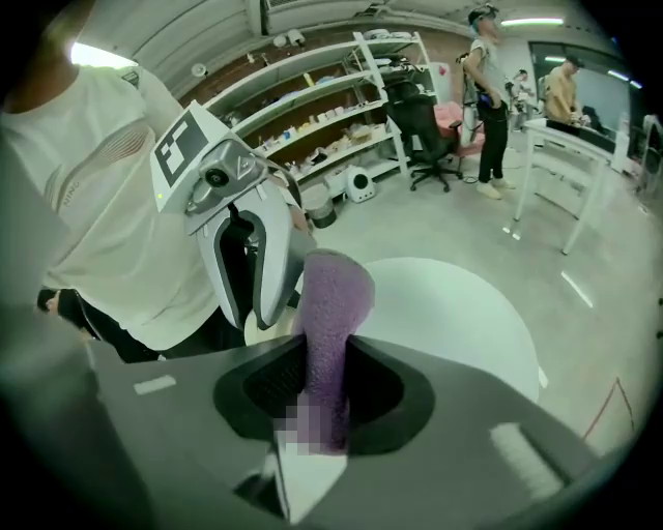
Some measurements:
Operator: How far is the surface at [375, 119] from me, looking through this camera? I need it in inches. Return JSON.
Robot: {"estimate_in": 77.7}
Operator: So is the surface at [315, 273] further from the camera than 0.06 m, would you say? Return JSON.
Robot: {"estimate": true}
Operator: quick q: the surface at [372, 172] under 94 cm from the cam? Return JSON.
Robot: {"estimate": false}
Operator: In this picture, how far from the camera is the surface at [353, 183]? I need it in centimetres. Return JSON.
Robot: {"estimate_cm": 181.9}
